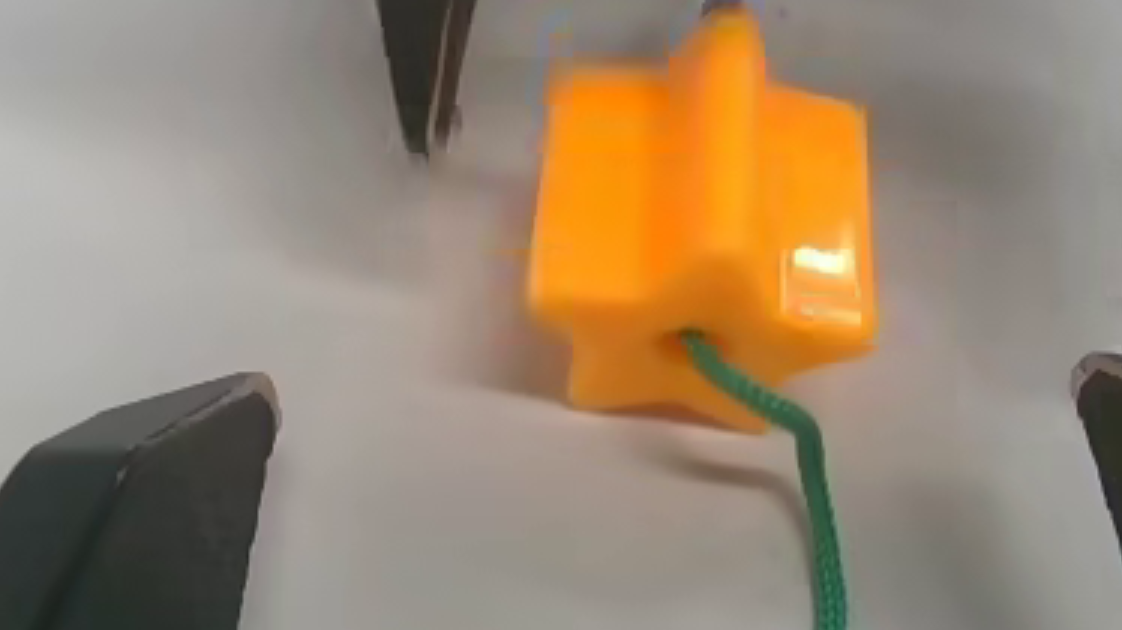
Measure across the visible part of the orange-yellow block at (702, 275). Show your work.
Physical size ≈ 3.8 cm
Edge pixels: (702, 25), (702, 412)
Size in the image = 412 - 25 = 387 px
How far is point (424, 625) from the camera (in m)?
0.108
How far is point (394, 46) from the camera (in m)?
0.109
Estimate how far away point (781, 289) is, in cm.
10.4
